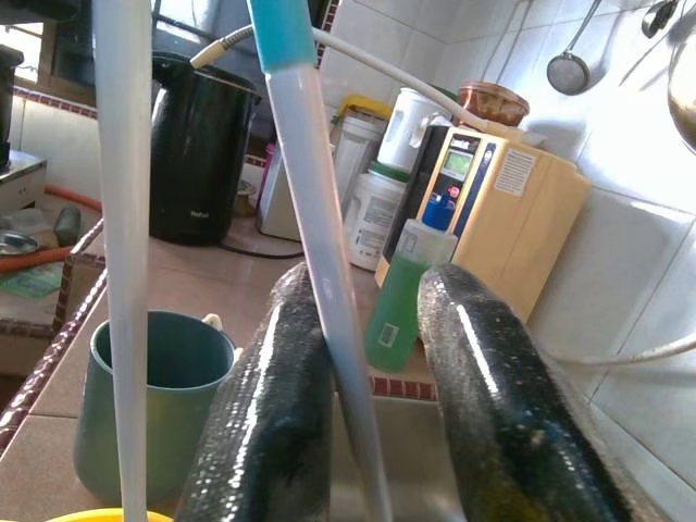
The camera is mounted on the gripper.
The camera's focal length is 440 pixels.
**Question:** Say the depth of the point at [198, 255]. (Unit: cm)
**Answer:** 65.9 cm.

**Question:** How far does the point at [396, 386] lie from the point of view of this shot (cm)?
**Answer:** 49.1 cm.

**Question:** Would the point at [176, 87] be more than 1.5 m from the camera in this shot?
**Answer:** No.

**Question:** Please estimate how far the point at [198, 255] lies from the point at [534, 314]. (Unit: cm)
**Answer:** 49.8 cm.

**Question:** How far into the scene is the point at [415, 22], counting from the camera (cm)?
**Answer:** 106.9 cm.

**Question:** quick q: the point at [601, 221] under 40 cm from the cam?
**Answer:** No.

